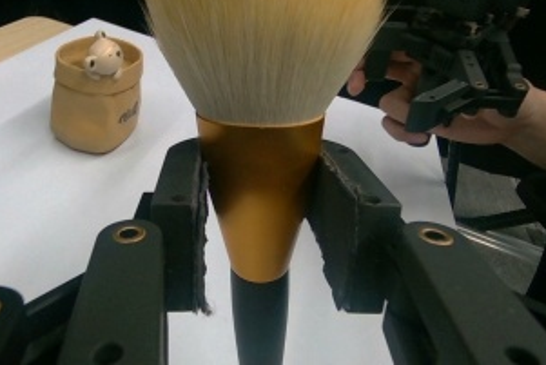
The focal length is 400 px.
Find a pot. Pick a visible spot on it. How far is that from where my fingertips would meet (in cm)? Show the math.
Where the fingertips would meet: pixel (256, 173), depth ≈ 11.4 cm
Pot: pixel (95, 97), depth ≈ 31.6 cm
Forward = object depth - fingertip depth = 31.6 - 11.4 = 20.2 cm
Right of the fingertips ≈ -11.2 cm
Down from the fingertips ≈ -4.8 cm
Distance = √(forward² + right² + down²) = √(20.2² + (-11.2)² + (-4.8)²) = 23.6 cm
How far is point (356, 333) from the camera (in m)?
0.263
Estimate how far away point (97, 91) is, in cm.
31.4
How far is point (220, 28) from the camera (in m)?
0.067
